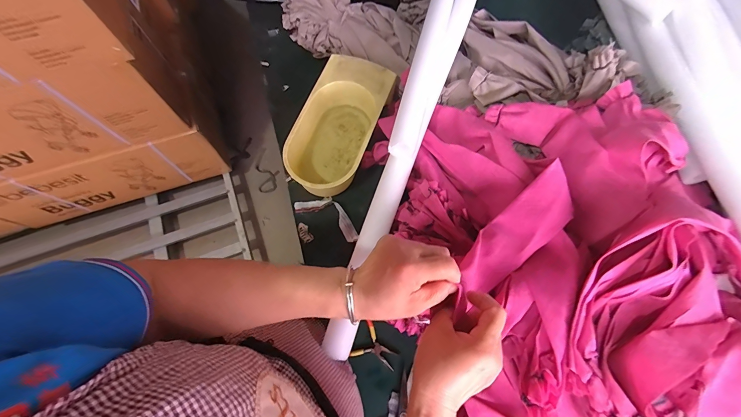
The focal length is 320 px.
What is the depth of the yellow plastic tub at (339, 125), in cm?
66.1
